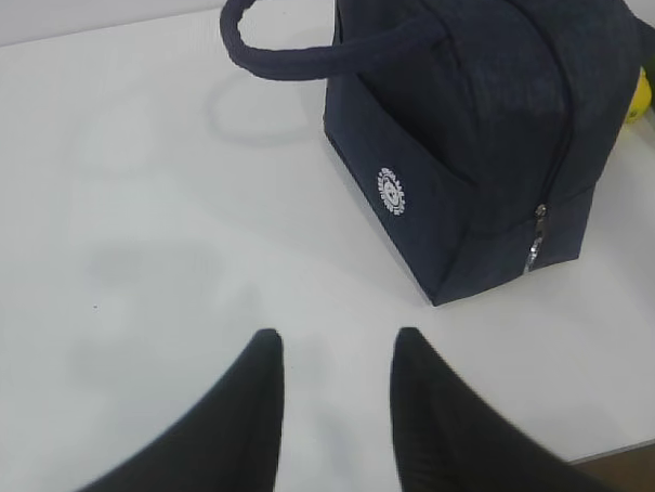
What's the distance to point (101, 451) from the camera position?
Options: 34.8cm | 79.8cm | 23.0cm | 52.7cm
34.8cm
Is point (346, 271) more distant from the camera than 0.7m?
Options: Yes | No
No
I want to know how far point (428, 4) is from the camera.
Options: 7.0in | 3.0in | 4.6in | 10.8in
10.8in
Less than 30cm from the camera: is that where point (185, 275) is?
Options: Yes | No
No
